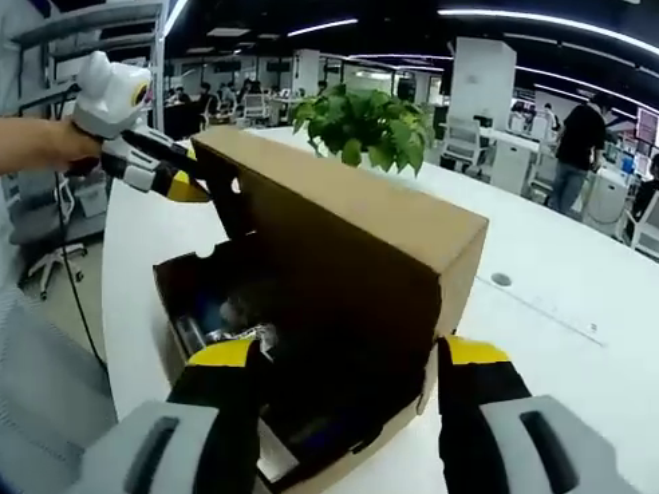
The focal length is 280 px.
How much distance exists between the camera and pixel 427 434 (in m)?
0.229

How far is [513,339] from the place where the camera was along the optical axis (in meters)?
0.328

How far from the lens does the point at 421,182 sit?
88.0 centimetres

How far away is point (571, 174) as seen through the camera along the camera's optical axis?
5.899ft

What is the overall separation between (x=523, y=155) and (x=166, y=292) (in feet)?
10.269

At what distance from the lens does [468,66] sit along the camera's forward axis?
4.212 meters

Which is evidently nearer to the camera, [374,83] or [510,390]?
[510,390]

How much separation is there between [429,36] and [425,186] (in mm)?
5788

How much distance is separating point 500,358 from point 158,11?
2.743m

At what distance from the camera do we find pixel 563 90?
3.678m

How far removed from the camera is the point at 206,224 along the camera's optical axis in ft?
1.917

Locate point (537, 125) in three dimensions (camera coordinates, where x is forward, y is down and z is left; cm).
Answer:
(372.9, -212.5, -378.0)

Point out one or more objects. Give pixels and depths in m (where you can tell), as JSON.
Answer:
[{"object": "white table", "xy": [587, 343]}, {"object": "open box", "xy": [206, 289], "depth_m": 0.358}, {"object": "potted green plant", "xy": [367, 127], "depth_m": 0.607}, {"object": "lid", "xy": [346, 229]}]

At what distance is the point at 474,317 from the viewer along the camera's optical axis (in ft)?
1.226

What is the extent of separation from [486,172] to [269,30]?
5.490 m

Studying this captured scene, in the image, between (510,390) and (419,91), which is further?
(419,91)

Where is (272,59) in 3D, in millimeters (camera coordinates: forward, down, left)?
(5536, -4404, 1436)

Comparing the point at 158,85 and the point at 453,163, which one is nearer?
the point at 158,85
